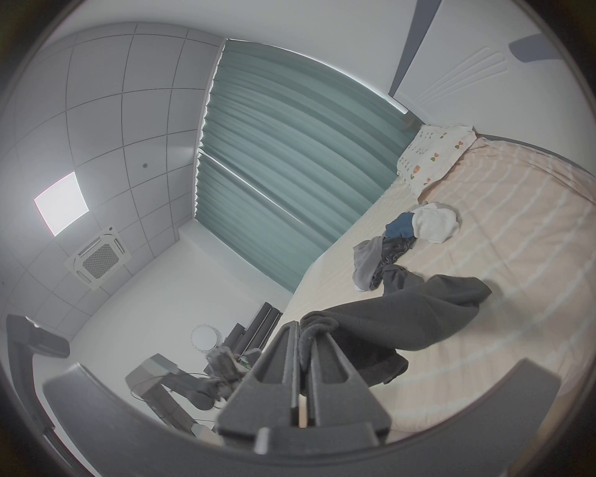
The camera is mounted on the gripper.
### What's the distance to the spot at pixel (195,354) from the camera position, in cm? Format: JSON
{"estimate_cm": 211.1}

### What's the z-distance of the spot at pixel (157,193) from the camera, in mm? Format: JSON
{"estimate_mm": 1933}

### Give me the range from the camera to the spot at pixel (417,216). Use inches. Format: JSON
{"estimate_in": 17.3}

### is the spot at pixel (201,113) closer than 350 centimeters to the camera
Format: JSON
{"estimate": true}

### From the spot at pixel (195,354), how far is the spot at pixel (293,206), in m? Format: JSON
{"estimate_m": 2.980}

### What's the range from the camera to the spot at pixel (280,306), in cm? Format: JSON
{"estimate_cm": 304.0}

